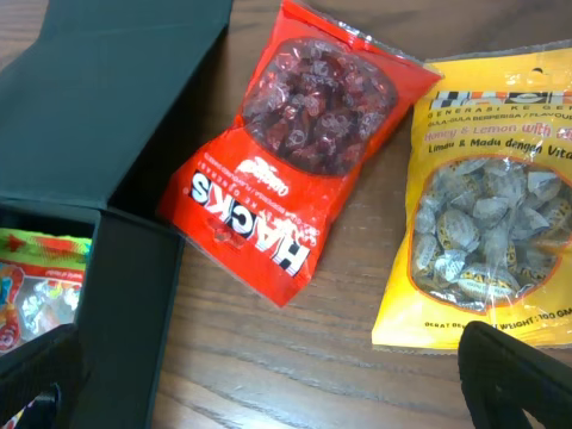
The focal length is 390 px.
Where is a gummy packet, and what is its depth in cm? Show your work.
Pixel: (257, 192)
Endpoints: (219, 261), (364, 34)
Size in pixels = sqrt((364 - 219)^2 + (261 - 34)^2) = 269 px
Physical size ≈ 16.2 cm
Distance = focal length * physical size / size in pixels = 390 * 16.2 / 269 = 23.5 cm
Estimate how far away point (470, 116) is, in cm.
20.2
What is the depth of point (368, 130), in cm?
21.4
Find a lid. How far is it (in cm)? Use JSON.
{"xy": [43, 141], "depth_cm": 24.3}
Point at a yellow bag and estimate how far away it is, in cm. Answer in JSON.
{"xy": [533, 123], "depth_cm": 18.5}
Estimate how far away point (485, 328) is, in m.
0.09
